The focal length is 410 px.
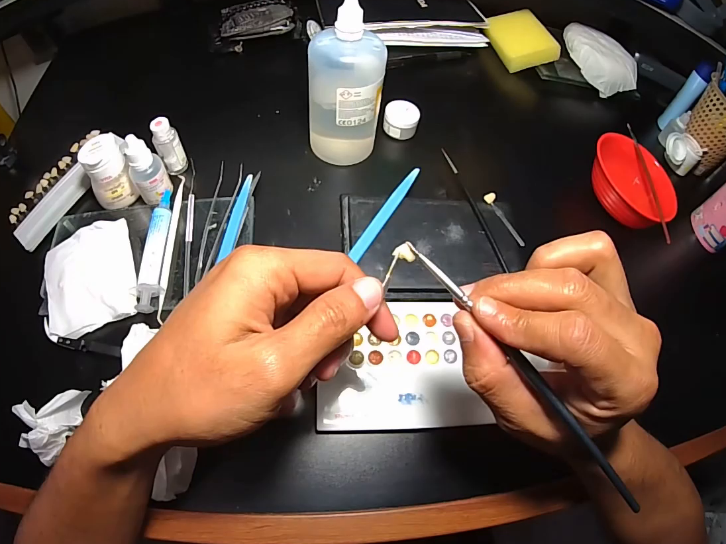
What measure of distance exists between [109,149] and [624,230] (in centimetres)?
50.1

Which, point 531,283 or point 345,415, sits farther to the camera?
point 345,415

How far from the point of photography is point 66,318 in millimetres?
265

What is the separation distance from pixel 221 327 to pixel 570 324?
0.14 meters

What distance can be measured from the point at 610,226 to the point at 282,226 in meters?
0.33

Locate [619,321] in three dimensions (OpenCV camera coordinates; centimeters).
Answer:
(11.1, 1.7, 14.9)

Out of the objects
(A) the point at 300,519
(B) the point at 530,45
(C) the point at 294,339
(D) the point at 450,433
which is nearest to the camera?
(C) the point at 294,339

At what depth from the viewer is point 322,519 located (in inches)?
9.29

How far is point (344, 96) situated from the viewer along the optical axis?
28.8cm

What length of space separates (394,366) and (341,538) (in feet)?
0.42

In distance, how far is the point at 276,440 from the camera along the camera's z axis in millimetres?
250

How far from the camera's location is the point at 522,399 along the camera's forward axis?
16.9 centimetres

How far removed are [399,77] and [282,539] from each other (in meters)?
0.47

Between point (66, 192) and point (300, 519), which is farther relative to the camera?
point (66, 192)

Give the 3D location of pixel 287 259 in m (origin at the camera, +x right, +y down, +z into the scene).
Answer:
(-0.032, -0.006, 0.172)

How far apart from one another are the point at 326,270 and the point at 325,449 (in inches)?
5.61

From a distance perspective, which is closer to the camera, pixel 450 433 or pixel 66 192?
pixel 450 433

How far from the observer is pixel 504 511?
245 mm

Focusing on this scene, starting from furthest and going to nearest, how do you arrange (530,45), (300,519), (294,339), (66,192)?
(530,45) > (66,192) > (300,519) > (294,339)

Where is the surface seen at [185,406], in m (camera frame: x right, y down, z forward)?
(-0.067, 0.050, 0.138)

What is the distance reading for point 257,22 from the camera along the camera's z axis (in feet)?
1.33

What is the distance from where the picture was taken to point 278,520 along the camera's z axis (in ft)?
0.76

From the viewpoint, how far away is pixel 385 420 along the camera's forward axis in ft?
0.86
